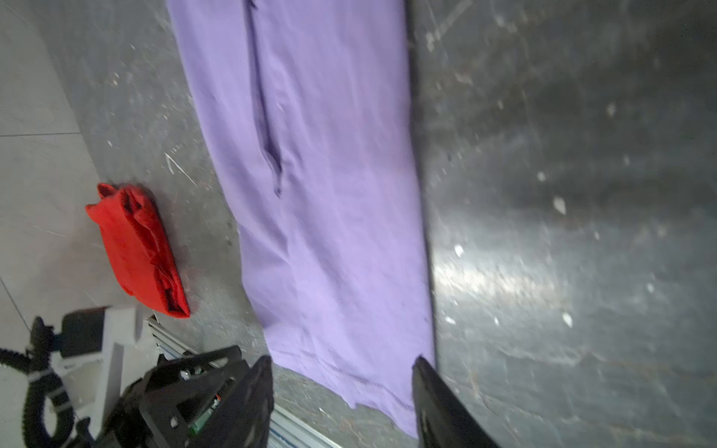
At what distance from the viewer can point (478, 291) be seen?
5.84 inches

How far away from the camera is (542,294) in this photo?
0.427ft

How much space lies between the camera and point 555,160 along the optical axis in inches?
4.41

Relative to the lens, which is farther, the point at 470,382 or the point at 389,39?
the point at 470,382

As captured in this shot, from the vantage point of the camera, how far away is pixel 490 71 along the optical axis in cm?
11.5

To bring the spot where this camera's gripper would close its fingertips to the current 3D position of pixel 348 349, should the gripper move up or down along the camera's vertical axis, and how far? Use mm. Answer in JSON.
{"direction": "down", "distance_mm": 47}

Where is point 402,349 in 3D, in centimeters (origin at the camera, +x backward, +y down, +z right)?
(-18.7, 8.7, 4.4)

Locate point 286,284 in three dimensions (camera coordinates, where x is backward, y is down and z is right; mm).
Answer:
(-244, 55, -55)

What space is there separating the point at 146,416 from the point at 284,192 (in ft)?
0.605

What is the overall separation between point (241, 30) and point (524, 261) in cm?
22.7

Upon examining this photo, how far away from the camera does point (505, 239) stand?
0.132 metres

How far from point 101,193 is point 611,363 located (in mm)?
698

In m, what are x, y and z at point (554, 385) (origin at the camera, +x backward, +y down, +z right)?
(-0.140, 0.084, 0.119)

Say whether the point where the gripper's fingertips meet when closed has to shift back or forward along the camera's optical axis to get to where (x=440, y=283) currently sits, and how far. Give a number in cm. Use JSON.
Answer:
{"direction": "forward", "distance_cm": 6.6}

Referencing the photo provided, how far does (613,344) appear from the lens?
12.0 cm

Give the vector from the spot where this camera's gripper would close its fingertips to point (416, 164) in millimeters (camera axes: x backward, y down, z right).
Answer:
(-52, -83, 44)

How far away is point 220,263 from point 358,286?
0.711 feet

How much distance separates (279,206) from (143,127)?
26.3cm

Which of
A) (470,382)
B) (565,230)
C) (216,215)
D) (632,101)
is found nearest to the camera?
(632,101)

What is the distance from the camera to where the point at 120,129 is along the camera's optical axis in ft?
1.238

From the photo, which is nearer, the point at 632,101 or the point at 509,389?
the point at 632,101

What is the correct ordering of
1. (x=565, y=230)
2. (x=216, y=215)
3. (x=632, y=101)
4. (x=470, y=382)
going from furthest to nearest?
(x=216, y=215), (x=470, y=382), (x=565, y=230), (x=632, y=101)

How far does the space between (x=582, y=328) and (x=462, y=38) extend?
0.475ft

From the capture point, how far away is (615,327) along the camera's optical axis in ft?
0.385

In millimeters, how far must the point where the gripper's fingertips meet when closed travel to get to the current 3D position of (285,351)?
208

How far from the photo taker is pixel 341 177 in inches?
6.85

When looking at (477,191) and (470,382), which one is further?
(470,382)
